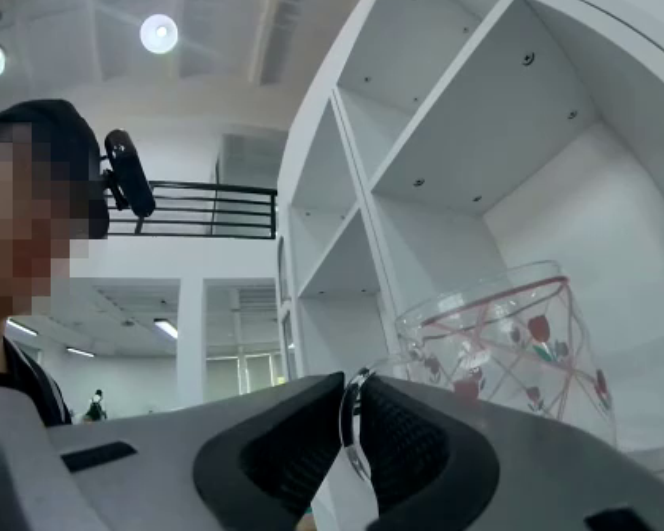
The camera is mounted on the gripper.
For the spot at pixel x=425, y=164 and the spot at pixel x=233, y=95, whose distance to the camera is larger?
The spot at pixel x=233, y=95
Checking: how far is the spot at pixel x=289, y=75 from the spot at pixel x=425, y=164, in metres?
4.01 m
Which is farther out, the spot at pixel x=289, y=75 or the spot at pixel x=262, y=260?
The spot at pixel x=289, y=75
If you measured from the camera, how much farther would the spot at pixel x=322, y=202 be than the spot at pixel x=506, y=227, in metres?
0.43 m
From this vantage point, how far off is the spot at pixel x=404, y=213, in metres?
0.30 m
